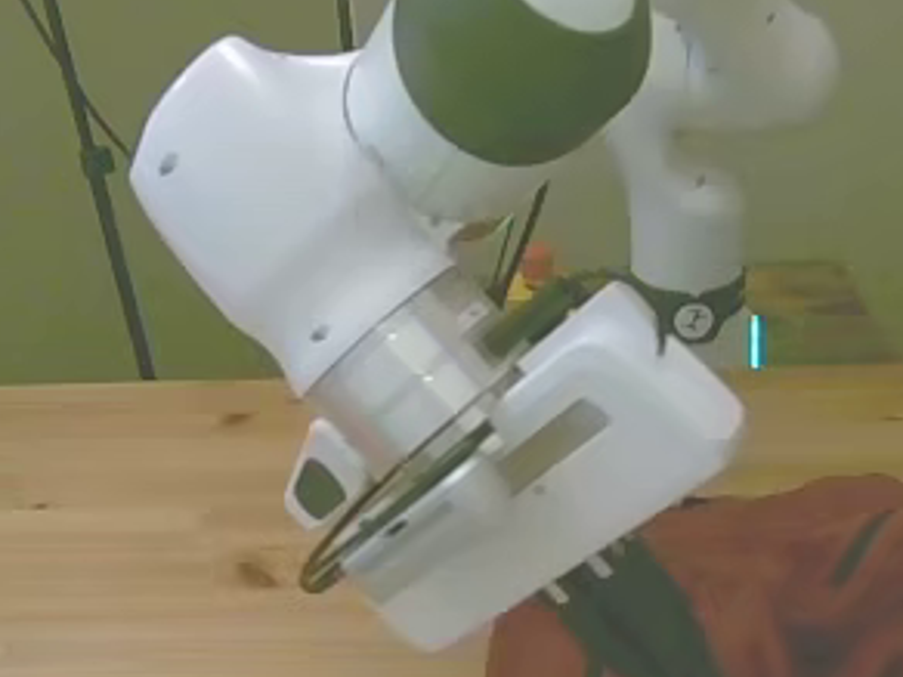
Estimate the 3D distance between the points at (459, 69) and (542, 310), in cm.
9.3
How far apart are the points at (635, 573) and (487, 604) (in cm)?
7.1
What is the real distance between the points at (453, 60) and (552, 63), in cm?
3.6
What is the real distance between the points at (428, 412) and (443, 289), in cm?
5.0
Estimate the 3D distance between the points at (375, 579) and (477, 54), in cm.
23.9
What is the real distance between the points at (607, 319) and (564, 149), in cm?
7.2
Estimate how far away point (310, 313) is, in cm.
47.3
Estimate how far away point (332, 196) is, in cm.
46.8
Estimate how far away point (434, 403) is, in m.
0.473
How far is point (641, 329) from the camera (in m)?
0.452
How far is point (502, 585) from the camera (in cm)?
52.8
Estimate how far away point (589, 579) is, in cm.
51.4
